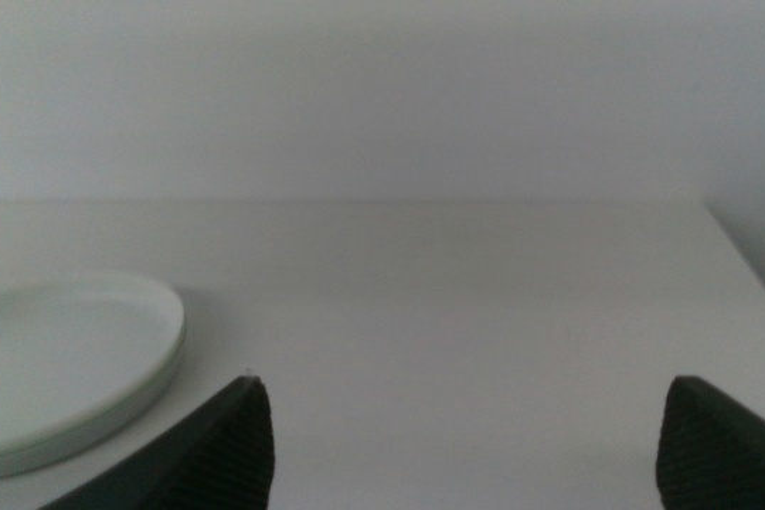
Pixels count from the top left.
**How far ahead of your fingertips is the dish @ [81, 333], counting only the way the gripper faces?
A: 28.5 cm
B: 49.9 cm**
A

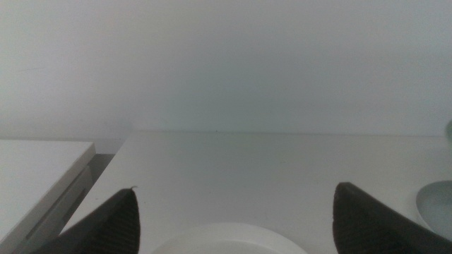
**How far ahead of your fingertips is the dish @ [217, 238], counting only the way the gripper faces?
A: 42.5 cm
B: 20.1 cm**
B

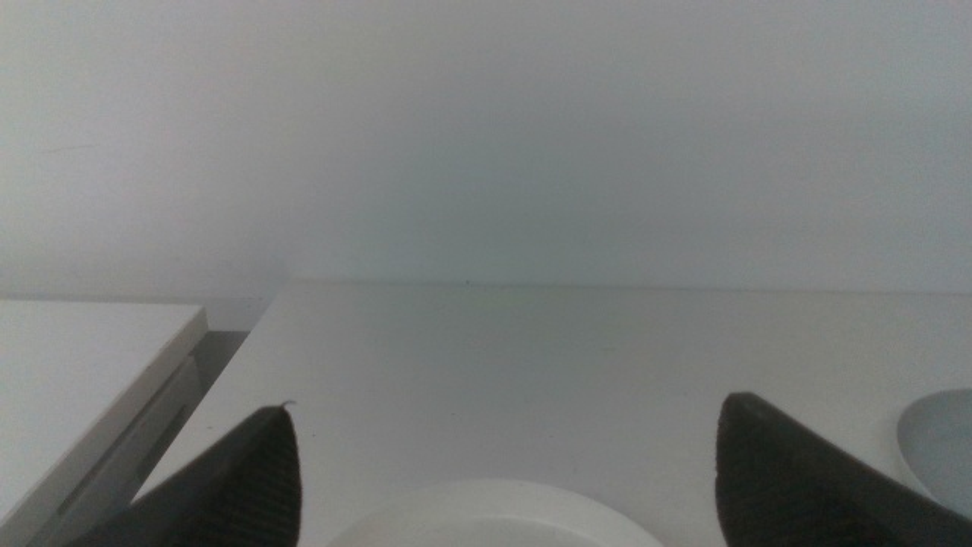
**How far ahead of your fingertips is the dish @ [471, 514], counting only the way the gripper faces?
A: 20.0 cm
B: 78.0 cm
C: 39.5 cm
D: 153.9 cm**
A

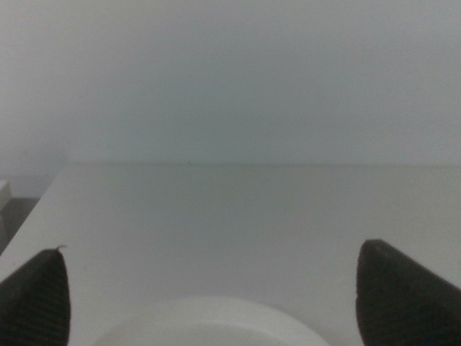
**How far ahead of your fingertips is the dish @ [192, 321], counting only the way the gripper faces?
A: 5.7 cm
B: 10.8 cm
C: 20.4 cm**
C

